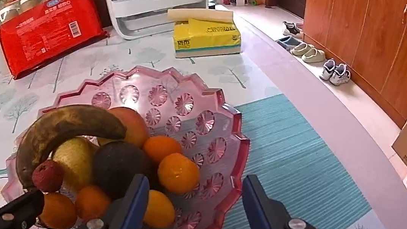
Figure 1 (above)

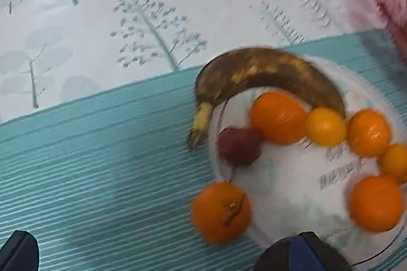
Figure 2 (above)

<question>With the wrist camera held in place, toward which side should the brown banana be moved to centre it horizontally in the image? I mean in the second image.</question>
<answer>Left</answer>
